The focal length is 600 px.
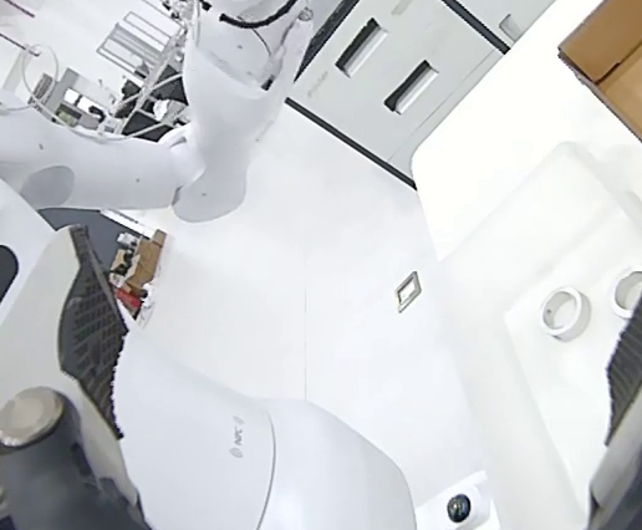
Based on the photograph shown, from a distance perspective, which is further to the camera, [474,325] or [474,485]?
[474,485]

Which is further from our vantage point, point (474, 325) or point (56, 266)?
point (474, 325)

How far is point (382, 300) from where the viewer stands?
2282 mm

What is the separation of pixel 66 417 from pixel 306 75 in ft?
3.374

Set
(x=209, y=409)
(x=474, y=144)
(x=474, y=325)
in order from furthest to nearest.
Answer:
(x=474, y=144)
(x=474, y=325)
(x=209, y=409)

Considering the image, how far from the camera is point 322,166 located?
3.521 metres

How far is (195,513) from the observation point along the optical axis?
0.473 m

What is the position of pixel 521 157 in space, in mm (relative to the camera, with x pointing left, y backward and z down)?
(-244, -721, -135)

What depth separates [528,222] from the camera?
1.878ft

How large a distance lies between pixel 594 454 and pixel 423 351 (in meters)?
1.472

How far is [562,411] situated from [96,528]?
0.501 metres

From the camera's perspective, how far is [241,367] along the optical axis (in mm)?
3014

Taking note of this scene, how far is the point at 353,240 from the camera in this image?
2.724 meters

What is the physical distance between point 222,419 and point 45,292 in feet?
1.448

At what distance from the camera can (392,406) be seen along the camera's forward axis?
1.929m

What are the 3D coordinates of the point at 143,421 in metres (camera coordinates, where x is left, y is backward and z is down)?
(0.133, -0.478, 0.113)

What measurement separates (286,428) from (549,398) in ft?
0.780

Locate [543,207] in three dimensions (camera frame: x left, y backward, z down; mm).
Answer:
(-210, -560, -55)

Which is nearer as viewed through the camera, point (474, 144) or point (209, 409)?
point (209, 409)

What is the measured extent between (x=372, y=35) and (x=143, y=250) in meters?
3.807

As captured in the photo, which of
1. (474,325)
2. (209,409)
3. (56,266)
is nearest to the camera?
(56,266)

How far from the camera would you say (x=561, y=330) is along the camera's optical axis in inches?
21.11

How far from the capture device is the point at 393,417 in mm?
1889
